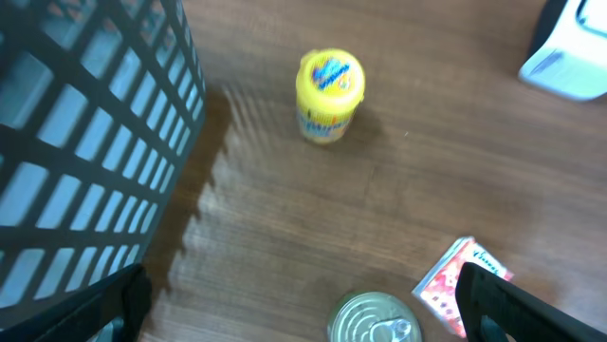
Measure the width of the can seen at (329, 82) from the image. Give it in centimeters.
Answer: 5.4 centimeters wide.
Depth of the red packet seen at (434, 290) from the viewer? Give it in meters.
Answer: It's roughly 0.269 meters from the lens.
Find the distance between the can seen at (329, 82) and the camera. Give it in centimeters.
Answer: Approximately 24.5 centimeters.
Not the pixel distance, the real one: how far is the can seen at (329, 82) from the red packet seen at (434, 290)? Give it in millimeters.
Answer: That's roughly 201 millimeters.
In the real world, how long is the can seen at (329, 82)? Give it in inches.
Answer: Around 3.6 inches, longest side.
